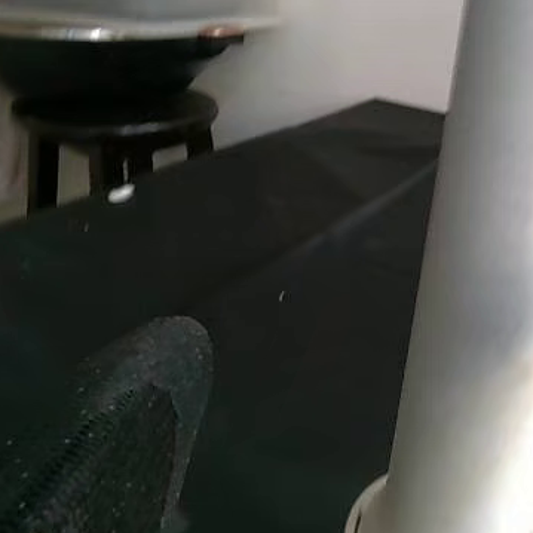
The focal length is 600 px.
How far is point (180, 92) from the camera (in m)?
0.881
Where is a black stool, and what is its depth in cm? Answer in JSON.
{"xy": [113, 126], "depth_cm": 79.5}
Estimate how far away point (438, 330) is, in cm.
10.7
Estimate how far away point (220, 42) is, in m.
0.797
